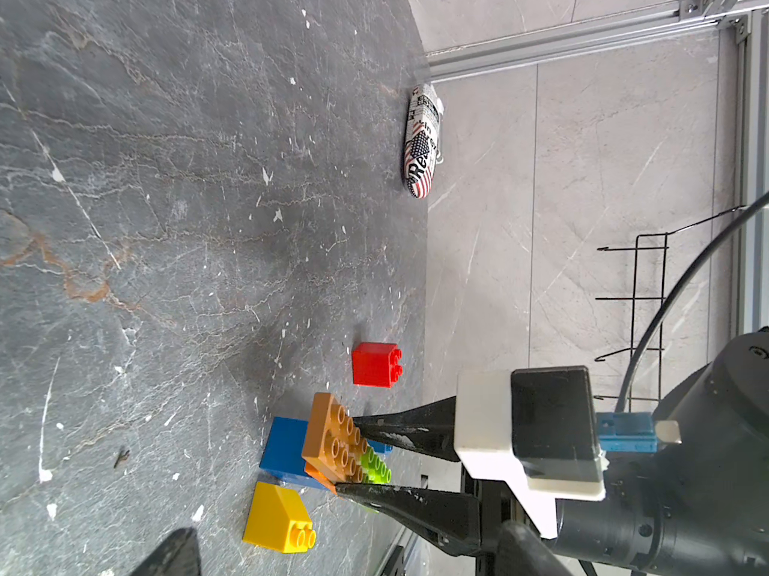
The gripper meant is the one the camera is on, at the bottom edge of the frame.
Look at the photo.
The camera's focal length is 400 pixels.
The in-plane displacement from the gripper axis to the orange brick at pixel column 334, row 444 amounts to 6 mm left and 65 mm down.
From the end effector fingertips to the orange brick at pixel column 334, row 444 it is 124 mm.
